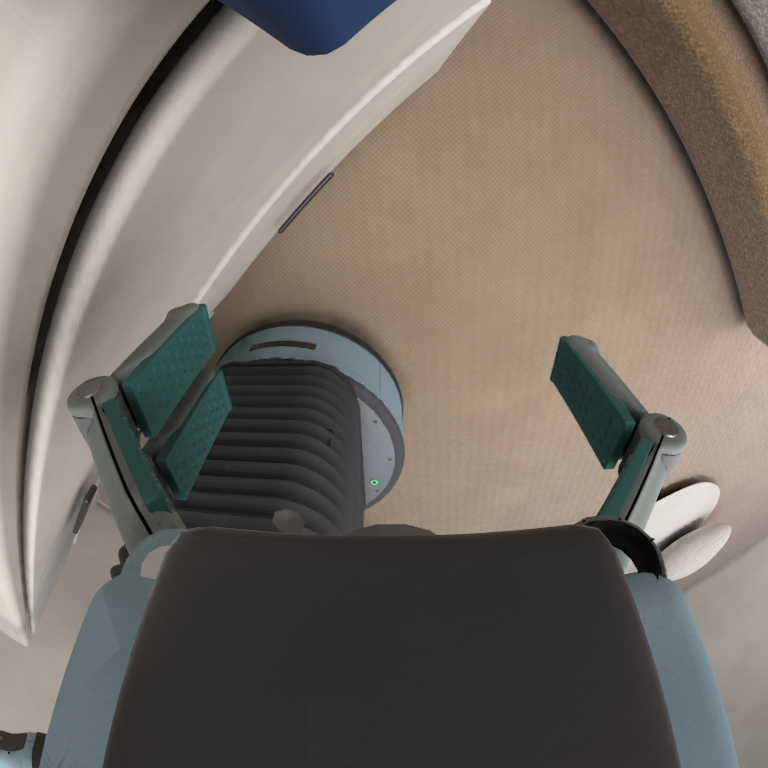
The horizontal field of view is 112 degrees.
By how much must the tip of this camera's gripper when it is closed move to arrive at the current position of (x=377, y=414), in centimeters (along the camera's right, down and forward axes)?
(-1.4, 7.0, 64.5)

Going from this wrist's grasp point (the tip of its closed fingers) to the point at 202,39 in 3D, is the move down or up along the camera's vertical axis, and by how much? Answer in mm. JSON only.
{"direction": "up", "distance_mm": 64}

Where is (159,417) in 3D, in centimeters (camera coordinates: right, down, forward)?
(-6.1, 0.9, 9.4)

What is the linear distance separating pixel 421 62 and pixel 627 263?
773 mm

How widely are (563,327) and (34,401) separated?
1.024m

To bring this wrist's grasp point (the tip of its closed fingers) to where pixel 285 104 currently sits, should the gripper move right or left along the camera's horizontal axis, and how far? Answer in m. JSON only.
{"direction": "left", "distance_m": 0.039}

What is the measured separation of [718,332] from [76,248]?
4.661 ft

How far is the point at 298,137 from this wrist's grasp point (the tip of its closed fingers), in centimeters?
15.2

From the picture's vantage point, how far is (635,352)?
3.164 ft

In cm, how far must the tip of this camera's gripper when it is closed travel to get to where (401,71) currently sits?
30.1

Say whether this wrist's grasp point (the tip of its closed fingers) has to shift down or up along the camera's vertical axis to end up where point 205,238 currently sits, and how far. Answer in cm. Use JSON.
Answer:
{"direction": "up", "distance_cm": 7.1}

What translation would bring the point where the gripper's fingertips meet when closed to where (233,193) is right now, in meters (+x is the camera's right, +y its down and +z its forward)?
(-0.076, -0.085, 0.037)

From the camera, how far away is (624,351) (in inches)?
37.93

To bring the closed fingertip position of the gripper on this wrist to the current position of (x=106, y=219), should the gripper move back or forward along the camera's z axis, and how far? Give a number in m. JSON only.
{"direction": "back", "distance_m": 0.056}

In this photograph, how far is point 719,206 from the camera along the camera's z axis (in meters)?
0.615

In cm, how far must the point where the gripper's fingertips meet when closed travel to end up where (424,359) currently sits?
86.2

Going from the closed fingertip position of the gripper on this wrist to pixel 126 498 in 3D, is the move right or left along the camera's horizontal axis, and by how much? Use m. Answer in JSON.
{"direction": "left", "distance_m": 0.044}

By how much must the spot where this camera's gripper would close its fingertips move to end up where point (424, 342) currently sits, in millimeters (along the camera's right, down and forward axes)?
(99, -93, 826)

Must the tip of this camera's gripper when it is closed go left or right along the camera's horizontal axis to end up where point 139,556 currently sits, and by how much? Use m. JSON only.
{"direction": "left", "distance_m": 0.035}

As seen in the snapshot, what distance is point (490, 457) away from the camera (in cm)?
119.0
